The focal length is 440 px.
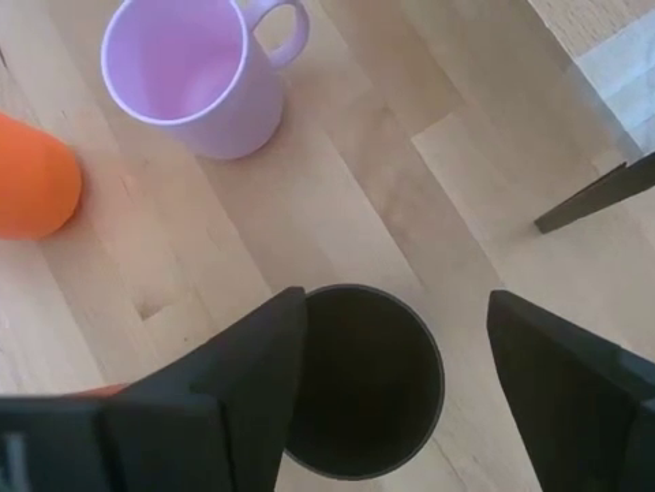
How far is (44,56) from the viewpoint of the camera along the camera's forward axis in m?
0.37

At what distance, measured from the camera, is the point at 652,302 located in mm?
267

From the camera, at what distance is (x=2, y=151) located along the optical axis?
0.906 ft

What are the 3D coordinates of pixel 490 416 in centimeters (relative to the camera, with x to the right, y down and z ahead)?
(10.6, 11.0, 27.9)

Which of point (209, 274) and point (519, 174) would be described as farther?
point (209, 274)

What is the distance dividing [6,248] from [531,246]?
0.39 m

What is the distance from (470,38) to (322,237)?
0.574 ft

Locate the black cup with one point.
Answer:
(362, 376)

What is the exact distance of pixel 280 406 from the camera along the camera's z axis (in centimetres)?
8.4

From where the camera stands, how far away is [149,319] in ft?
1.08

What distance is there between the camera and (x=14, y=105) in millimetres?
370

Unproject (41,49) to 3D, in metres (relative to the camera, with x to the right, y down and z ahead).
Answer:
(-0.229, -0.158, 0.371)

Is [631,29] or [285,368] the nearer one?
[285,368]

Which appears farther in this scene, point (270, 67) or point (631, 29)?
point (270, 67)

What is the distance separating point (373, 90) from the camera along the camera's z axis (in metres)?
0.32

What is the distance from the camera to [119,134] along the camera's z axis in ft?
1.15

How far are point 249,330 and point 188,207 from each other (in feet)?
0.89

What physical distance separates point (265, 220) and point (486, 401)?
7.63 inches
